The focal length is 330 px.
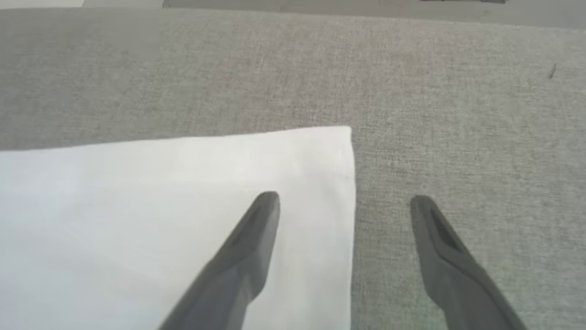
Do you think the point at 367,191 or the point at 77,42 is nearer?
the point at 367,191

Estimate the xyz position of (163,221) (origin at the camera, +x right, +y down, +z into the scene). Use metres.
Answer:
(-0.046, 0.020, 0.126)

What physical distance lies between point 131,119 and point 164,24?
61mm

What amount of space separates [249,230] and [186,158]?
5.9 cm

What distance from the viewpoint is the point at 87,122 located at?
153 millimetres

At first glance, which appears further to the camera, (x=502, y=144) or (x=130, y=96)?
(x=130, y=96)

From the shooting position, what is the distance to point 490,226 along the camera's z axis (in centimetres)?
11.4

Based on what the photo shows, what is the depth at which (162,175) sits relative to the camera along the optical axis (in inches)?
5.28

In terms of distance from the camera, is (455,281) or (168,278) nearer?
(455,281)

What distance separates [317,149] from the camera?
0.132m

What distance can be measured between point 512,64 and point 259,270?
14.3cm

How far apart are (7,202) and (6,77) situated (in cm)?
7.0

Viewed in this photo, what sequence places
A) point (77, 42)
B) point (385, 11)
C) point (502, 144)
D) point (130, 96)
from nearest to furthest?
point (502, 144)
point (130, 96)
point (77, 42)
point (385, 11)

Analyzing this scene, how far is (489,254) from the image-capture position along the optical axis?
0.110 m

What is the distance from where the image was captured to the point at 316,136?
0.442 feet

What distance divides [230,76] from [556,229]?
147 millimetres

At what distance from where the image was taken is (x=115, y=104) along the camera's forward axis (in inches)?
6.13

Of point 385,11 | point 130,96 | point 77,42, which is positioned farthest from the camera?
point 385,11

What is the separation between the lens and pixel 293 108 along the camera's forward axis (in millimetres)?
142

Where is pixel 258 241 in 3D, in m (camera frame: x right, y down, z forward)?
(-0.008, 0.020, 0.086)

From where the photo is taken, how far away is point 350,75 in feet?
0.488

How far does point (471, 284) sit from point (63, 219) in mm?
140

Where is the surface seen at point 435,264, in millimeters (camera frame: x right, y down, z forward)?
(35, 25, 78)
